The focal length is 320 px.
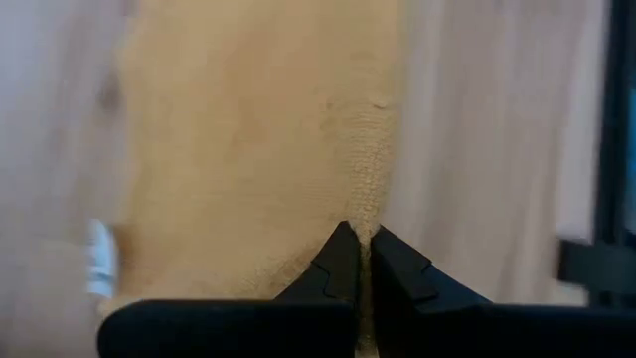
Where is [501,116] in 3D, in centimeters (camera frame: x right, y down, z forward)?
(10.8, -3.9, 19.1)

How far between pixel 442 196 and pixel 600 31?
0.463 ft

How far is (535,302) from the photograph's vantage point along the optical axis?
0.181m

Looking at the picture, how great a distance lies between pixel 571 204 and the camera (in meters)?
0.187

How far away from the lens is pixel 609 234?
0.185 m

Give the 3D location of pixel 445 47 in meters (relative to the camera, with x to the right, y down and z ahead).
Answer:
(0.075, -0.081, 0.193)

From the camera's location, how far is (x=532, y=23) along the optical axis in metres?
0.195

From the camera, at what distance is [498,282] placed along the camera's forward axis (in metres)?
0.183

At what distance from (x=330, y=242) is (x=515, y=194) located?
15.0 centimetres

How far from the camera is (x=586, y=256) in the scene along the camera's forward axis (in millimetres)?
184

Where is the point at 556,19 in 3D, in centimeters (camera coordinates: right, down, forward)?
(14.4, -10.0, 19.5)

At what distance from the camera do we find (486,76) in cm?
19.2

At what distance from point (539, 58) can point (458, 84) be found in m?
0.053

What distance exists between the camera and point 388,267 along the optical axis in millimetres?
72

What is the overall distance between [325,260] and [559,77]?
0.202 meters

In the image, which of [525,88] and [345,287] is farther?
[525,88]

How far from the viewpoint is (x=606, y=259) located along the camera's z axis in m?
0.184

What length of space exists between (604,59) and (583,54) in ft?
0.041

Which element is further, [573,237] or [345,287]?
[573,237]

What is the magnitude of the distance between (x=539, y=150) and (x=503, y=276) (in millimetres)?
77
